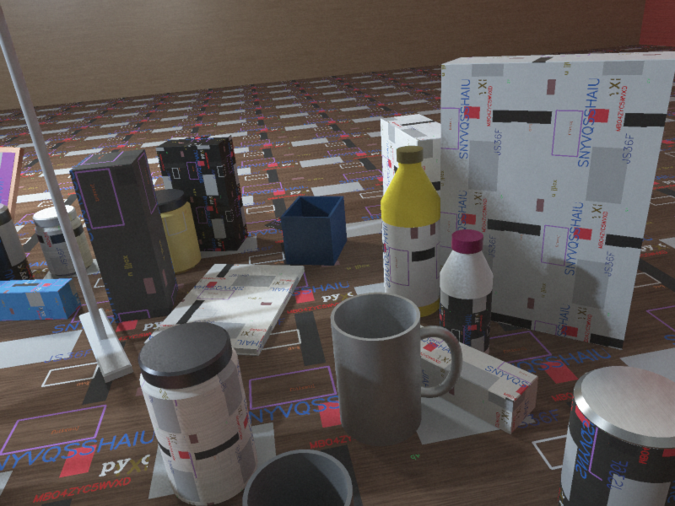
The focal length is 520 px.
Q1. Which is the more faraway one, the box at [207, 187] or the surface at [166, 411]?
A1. the box at [207, 187]

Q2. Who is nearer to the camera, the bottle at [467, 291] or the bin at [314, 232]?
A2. the bottle

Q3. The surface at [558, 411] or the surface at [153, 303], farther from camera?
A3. the surface at [153, 303]

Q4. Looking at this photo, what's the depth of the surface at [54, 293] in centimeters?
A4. 67.9 cm

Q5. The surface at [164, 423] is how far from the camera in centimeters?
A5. 37.3 cm

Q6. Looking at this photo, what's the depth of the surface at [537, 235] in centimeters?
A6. 54.2 cm

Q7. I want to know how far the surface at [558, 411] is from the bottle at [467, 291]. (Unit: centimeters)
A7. 13.5 cm

